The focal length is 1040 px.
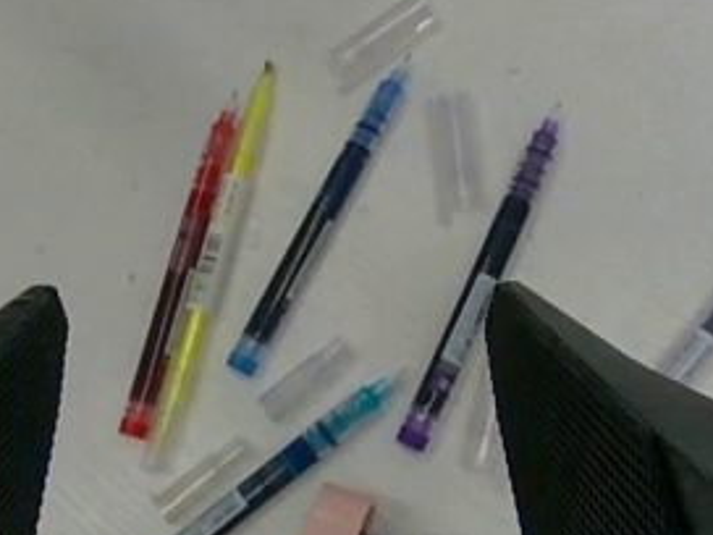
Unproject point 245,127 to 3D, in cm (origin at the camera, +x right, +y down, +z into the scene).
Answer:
(-3.9, -4.9, 35.8)

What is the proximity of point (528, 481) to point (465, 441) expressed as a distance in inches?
7.60

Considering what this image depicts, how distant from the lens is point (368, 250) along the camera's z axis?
346 mm

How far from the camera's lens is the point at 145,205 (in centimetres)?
36.1

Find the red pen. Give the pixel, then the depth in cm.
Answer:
[184,281], 34.5 cm

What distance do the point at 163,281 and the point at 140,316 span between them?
1.4cm

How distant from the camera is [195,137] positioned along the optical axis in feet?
1.198

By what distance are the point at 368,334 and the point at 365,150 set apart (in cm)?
6.2

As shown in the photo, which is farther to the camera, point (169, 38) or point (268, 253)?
point (169, 38)

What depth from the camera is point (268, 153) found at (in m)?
0.359

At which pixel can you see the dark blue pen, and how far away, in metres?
[318,226], 0.343 metres

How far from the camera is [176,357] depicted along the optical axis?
340 mm

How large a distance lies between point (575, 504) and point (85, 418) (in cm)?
25.8

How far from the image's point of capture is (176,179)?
1.189 feet

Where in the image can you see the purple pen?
[481, 287]

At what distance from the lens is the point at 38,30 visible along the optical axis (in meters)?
0.387

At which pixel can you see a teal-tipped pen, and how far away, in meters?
[239, 504], 0.324 meters

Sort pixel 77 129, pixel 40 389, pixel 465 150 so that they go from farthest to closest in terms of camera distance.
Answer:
pixel 77 129, pixel 465 150, pixel 40 389

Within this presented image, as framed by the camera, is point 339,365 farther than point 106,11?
No

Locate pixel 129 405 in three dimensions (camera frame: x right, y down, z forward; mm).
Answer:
(-74, 44, 337)

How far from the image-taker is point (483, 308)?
1.078 feet
